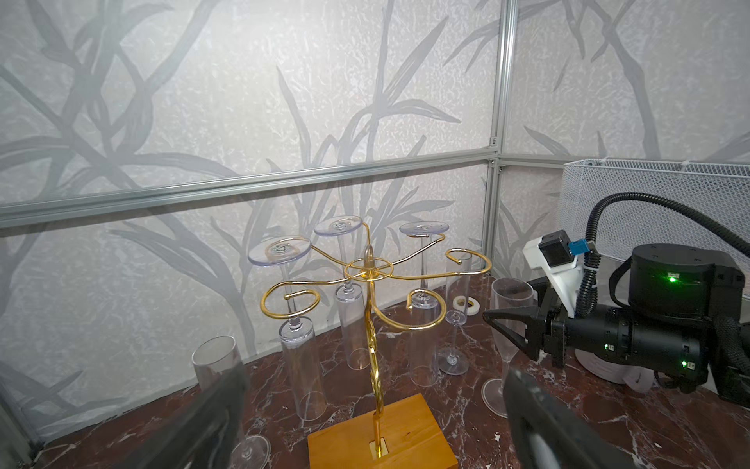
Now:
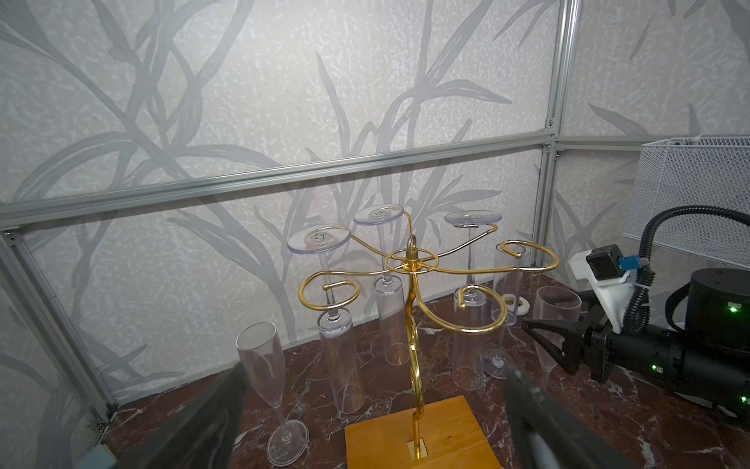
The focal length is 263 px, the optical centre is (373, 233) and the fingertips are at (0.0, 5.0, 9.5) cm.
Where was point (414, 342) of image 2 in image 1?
[373, 346]
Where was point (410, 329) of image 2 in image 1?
[369, 333]
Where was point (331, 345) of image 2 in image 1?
[293, 355]
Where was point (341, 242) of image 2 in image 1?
[302, 252]
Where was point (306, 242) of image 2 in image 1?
[267, 253]
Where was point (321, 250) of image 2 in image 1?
[283, 261]
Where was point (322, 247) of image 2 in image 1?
[283, 259]
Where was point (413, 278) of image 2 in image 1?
[370, 285]
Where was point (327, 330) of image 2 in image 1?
[289, 339]
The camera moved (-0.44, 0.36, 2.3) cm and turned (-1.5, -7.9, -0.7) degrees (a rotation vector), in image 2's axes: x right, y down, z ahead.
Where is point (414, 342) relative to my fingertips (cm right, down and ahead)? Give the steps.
Match in image 1: (373, 346)
Lens distortion: small
With the camera's turn undone = (373, 346) rotated by (1.5, 7.9, 0.7) degrees = (408, 339)
Disparity in x = 408 − 414 = -6 px, too small to triangulate
Depth ≈ 34.2 cm
Right of the camera ≈ 5.3 cm
Down from the camera ≈ 13.3 cm
From the fingertips = (right, down, depth) − fingertips = (5.3, 13.3, 34.2) − (0.0, 5.0, 9.5) = (5.3, 8.3, 24.7) cm
Between the fingers? no
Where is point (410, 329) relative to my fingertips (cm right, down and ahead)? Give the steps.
Match in image 1: (369, 333)
Lens distortion: small
With the camera's turn undone = (369, 333) rotated by (1.5, 7.9, 0.7) degrees = (404, 326)
Disparity in x = 404 − 410 = -6 px, too small to triangulate
Depth ≈ 34.0 cm
Right of the camera ≈ 4.8 cm
Down from the camera ≈ 11.7 cm
From the fingertips = (right, down, depth) − fingertips = (4.8, 11.7, 34.0) − (0.0, 5.0, 9.5) = (4.8, 6.7, 24.5) cm
Between the fingers? no
